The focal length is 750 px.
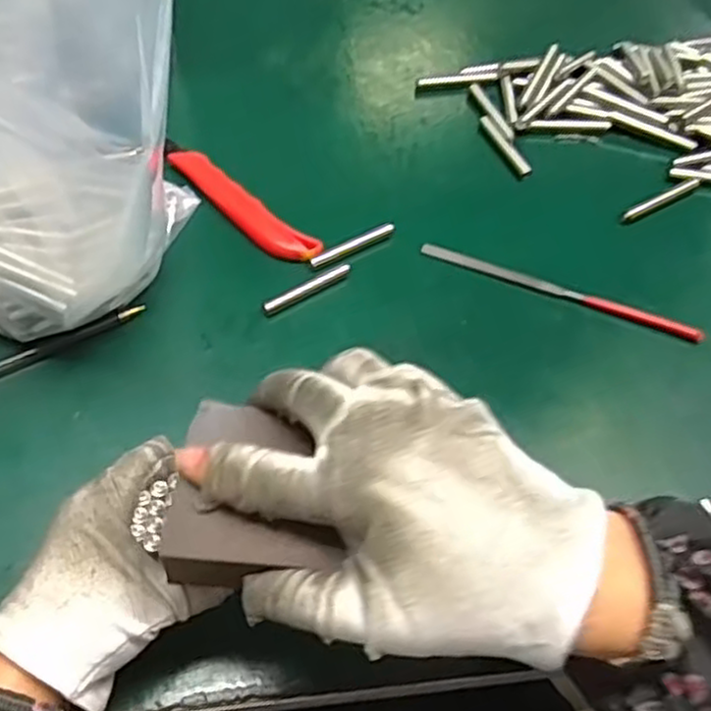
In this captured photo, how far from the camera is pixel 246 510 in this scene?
258 millimetres

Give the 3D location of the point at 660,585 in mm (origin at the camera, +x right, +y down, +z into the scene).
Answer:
(91, 71, 240)

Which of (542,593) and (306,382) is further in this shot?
(306,382)

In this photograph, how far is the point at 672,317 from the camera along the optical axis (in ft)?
1.519

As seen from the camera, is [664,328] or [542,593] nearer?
[542,593]

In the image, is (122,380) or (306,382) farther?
(122,380)

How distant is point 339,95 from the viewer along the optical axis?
0.564 meters

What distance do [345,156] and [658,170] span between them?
0.201 meters

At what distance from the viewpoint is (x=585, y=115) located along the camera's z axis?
1.809 ft

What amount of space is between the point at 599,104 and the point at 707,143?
0.072 m

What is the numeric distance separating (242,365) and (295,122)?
0.227m

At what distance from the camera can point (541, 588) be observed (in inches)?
9.12

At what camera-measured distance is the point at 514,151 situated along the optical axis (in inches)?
20.64

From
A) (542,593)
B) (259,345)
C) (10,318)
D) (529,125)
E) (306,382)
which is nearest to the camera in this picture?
(542,593)

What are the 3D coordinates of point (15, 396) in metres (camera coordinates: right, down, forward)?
(-0.188, 0.022, 0.391)

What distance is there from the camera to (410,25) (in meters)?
0.621

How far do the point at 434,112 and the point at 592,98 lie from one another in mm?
106

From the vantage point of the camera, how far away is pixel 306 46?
0.593 m

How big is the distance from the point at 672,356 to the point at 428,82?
0.259 m

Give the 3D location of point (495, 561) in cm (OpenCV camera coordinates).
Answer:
(4.2, 6.3, 23.4)

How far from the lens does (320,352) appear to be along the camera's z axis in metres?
0.424

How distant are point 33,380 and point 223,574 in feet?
0.655

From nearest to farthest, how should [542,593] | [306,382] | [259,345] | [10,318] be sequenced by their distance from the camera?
[542,593], [306,382], [10,318], [259,345]
